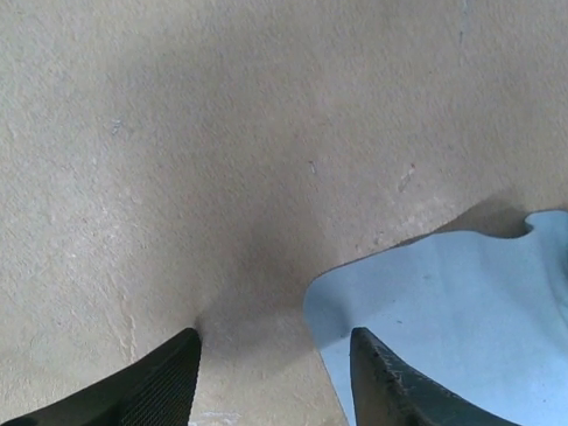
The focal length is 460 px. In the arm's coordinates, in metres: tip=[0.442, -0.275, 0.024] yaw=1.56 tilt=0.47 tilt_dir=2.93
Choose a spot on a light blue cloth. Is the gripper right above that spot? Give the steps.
Light blue cloth: at (484, 313)
Spot straight below the gripper: (273, 329)
Offset right in the image: about 0.075 m
Offset up in the image: about 0.002 m
Image right, in the arm's axes = (cos(yaw), sin(yaw)) = (cos(1.56), sin(1.56)) = (0.011, 1.000)
Image up, in the arm's axes = (-sin(yaw), cos(yaw)) = (-1.000, 0.011)
Move = offset right * image right + offset up * image up = 0.075 * (0.011, 1.000) + 0.002 * (-1.000, 0.011) = (-0.001, 0.075) m
Goal = tip + move = (0.442, -0.275) + (-0.001, 0.075) = (0.441, -0.200) m
Distance to move = sqrt((-0.001)^2 + 0.075^2) = 0.075 m
Lined up (within 0.02 m)? 0.075 >= 0.02, so no
